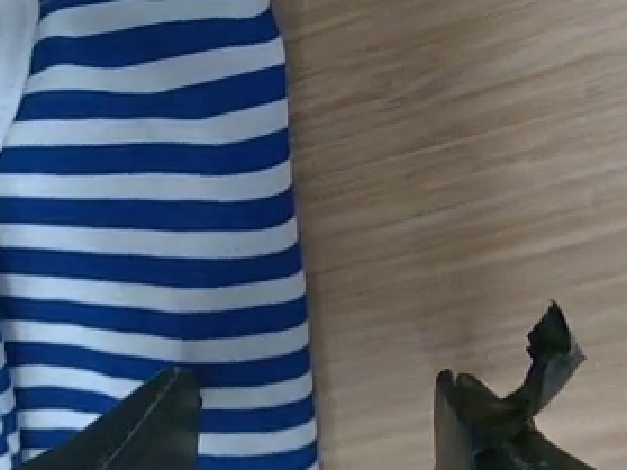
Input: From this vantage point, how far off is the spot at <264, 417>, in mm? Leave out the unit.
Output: 154
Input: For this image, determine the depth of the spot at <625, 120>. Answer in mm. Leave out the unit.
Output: 133
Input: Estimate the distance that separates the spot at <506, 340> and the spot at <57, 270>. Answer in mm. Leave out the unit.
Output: 77
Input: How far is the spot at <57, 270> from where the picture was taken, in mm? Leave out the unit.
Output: 148
